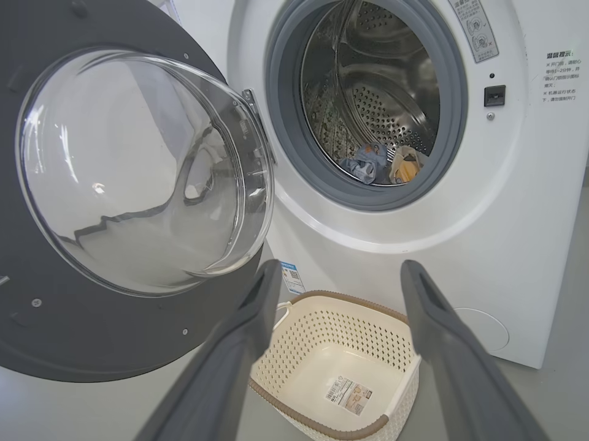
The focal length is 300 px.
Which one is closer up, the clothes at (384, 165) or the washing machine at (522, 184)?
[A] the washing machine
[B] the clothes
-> A
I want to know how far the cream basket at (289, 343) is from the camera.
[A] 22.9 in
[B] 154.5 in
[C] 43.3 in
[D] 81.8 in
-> A
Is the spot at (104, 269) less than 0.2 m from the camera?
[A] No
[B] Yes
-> A
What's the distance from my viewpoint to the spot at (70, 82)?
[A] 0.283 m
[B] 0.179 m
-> A
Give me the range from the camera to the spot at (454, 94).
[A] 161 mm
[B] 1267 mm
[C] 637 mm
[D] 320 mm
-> D
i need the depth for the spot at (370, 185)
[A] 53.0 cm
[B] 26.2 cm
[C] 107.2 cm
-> A
